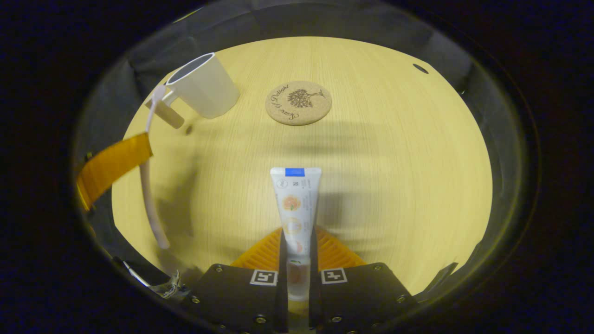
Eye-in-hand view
Tell me the distance between the camera and the toothpaste located at (295, 204).
112 mm.
I'd like to know which is nearer the camera: point (298, 198) or point (319, 83).
Point (298, 198).
How much distance separates the camera from point (391, 264)?
115 mm.
distance camera point (244, 229)
143 mm.
Of point (383, 212) and point (344, 86), is the latter farther from the camera? Reply YES or NO.
YES.
What's the depth of point (229, 131) in this frame?
176 mm.
I need the actual distance from the toothpaste located at (295, 204) to point (319, 83), not the on-screen one.
199 mm.
